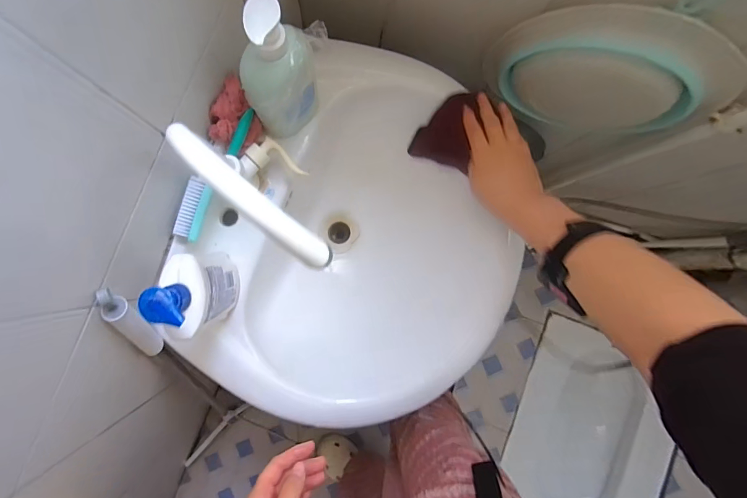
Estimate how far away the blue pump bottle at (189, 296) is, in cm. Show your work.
Endpoints: (139, 297), (238, 297)
Actual size ≈ 11.4 cm
Size in pixels = 238 - 139 = 99 px
Focal length ≈ 410 px
Depth = focal length * actual size / size in pixels = 410 * 11.4 / 99 = 47.2 cm
